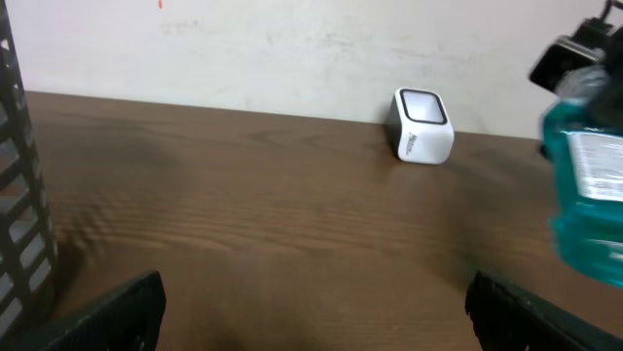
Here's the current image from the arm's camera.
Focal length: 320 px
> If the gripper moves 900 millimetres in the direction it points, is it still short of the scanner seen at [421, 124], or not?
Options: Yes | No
No
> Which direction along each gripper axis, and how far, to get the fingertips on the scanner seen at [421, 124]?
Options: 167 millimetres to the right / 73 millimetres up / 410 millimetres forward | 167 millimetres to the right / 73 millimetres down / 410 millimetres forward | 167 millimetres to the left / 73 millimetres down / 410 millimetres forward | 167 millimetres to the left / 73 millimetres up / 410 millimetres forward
167 millimetres to the right / 73 millimetres down / 410 millimetres forward
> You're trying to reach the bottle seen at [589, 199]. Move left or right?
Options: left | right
right
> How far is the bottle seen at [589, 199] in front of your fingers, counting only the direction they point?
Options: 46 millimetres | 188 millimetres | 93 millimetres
93 millimetres
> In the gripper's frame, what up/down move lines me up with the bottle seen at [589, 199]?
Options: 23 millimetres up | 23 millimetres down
23 millimetres down
